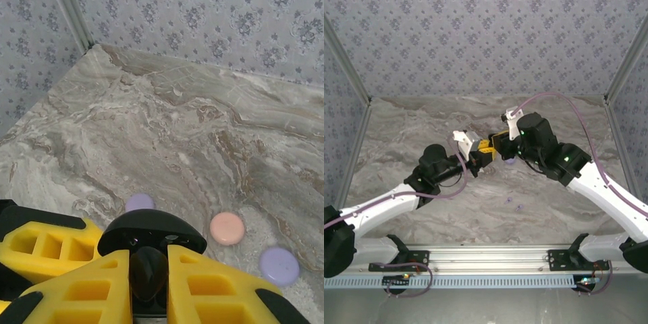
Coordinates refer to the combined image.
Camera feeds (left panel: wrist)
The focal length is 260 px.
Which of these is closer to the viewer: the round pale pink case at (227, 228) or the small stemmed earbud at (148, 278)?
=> small stemmed earbud
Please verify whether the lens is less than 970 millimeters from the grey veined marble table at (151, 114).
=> yes
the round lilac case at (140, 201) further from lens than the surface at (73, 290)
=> yes
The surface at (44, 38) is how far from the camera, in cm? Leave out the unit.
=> 70.3
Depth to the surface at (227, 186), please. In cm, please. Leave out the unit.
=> 45.2
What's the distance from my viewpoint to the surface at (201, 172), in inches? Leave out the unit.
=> 18.7
